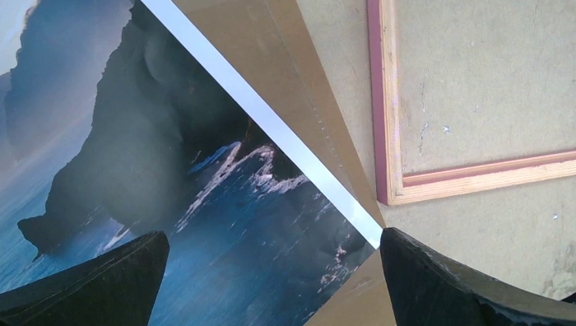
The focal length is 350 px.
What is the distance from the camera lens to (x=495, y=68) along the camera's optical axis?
32.9cm

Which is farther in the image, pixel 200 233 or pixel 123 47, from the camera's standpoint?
pixel 200 233

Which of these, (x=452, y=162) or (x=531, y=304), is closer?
(x=531, y=304)

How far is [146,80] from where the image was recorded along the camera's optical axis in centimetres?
25.9

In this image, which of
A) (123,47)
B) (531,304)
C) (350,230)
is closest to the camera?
(531,304)

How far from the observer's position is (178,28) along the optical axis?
0.854 ft

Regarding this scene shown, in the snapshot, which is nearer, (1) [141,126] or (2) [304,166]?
(1) [141,126]

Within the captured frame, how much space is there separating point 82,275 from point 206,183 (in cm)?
18.5

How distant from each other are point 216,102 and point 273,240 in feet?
0.393

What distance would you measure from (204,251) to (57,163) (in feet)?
0.404

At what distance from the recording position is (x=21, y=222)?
24.9 cm

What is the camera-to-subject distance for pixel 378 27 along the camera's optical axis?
298mm

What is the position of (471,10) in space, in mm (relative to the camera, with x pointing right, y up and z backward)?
(165, 137, -317)

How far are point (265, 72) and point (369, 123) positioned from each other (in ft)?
0.323

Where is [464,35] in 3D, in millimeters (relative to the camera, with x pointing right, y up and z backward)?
(159, 114, -318)

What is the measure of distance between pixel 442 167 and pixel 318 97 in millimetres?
137

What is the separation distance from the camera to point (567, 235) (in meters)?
0.369

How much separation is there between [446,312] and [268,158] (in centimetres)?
20.9

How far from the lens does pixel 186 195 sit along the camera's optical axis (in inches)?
10.73

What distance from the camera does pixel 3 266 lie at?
0.817ft

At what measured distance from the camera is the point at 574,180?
0.364 meters

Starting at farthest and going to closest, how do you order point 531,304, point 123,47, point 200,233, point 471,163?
point 471,163 → point 200,233 → point 123,47 → point 531,304

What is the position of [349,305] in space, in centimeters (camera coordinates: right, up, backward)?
(5.6, -12.9, -31.4)
